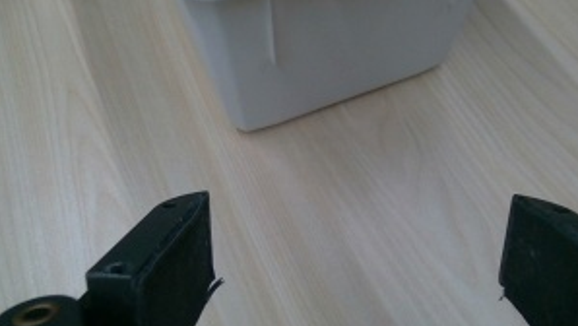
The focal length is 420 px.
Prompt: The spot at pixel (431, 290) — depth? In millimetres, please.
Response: 224 mm

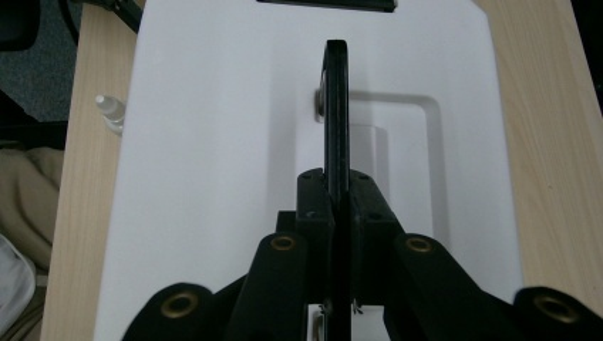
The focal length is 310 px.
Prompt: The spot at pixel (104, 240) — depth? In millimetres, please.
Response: 292 mm

